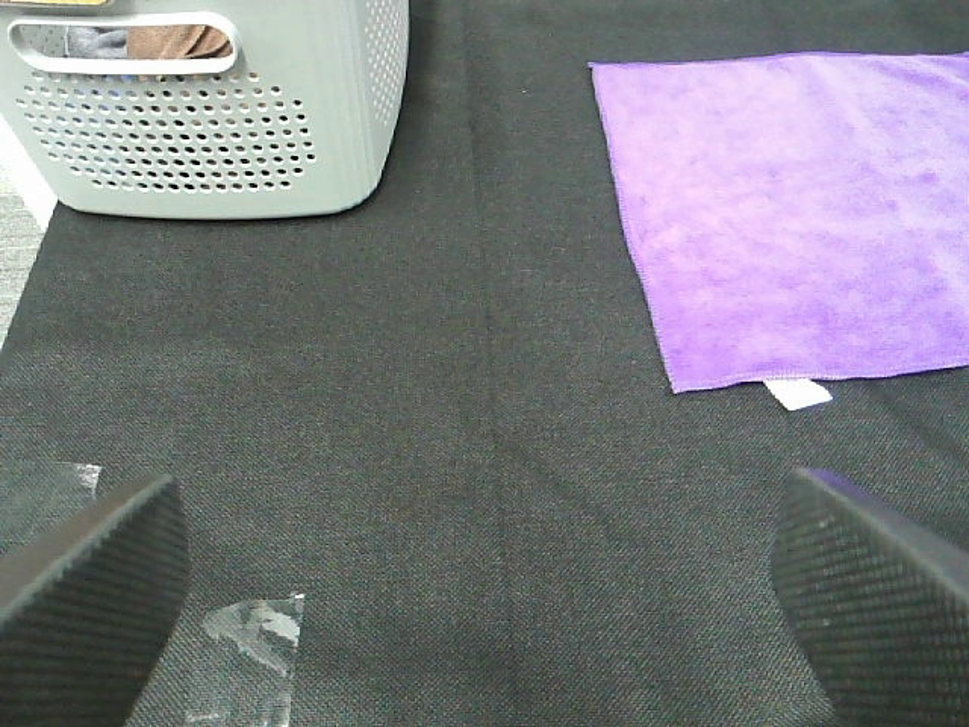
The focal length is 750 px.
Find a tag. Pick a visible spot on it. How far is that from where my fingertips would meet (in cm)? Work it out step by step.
Where the fingertips would meet: pixel (481, 526), depth ≈ 12.1 cm
Tag: pixel (795, 394), depth ≈ 43.3 cm
Ahead = object depth − fingertip depth = 43.3 − 12.1 = 31.2 cm
Right of the fingertips ≈ 18.1 cm
Down from the fingertips ≈ 0.5 cm
Straight-line distance = √(ahead² + right² + down²) = √(31.2² + 18.1² + 0.5²) = 36.1 cm
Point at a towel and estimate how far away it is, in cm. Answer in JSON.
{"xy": [792, 188], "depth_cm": 53.9}
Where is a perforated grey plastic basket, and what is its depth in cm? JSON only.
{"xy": [274, 129], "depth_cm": 46.1}
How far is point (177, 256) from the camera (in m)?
0.51
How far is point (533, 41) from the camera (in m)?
0.67
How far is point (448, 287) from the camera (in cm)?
48.8
